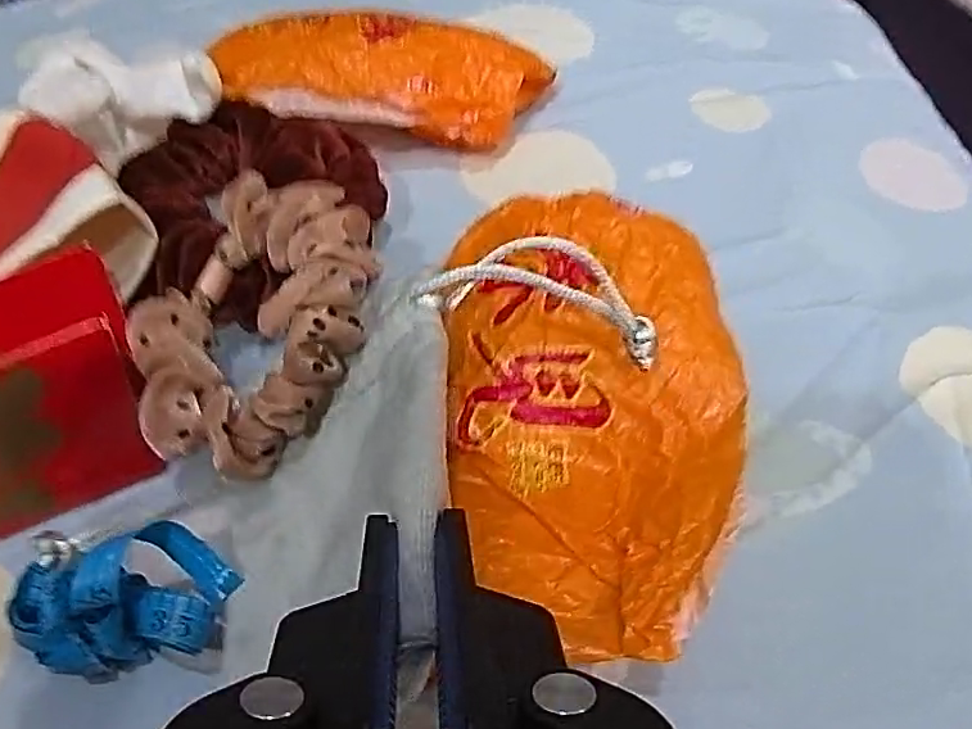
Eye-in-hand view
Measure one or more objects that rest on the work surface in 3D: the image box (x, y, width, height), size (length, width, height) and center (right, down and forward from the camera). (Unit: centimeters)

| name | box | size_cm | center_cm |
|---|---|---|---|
| blue measuring tape | [8, 520, 235, 162] | [5.4, 2.4, 2.5] | [-7.8, 5.5, 15.6] |

